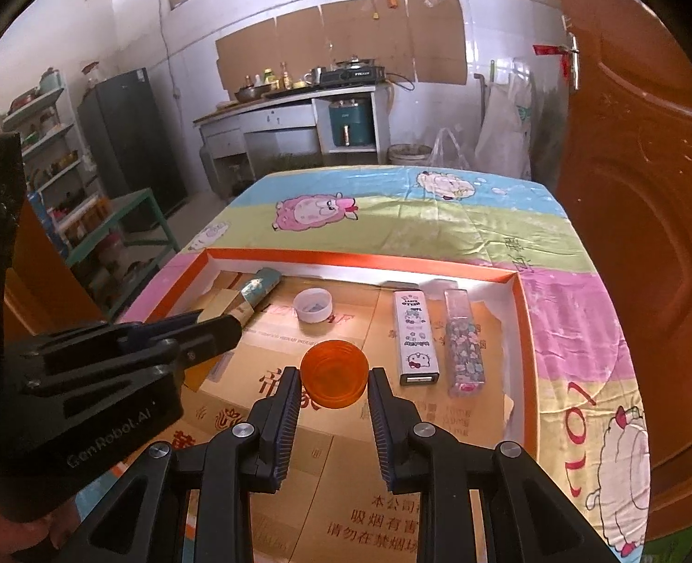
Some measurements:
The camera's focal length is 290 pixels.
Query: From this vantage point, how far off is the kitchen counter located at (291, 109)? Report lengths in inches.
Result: It's 53.4in away.
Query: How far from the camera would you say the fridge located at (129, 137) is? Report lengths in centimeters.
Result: Looks like 163.7cm.
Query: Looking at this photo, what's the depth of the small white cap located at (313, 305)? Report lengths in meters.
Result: 0.226m from the camera.
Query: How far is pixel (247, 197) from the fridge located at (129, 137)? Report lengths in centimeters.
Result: About 225.8cm.
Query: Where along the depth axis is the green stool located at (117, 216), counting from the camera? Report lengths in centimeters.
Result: Looks like 105.2cm.
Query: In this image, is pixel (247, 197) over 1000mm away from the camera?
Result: no
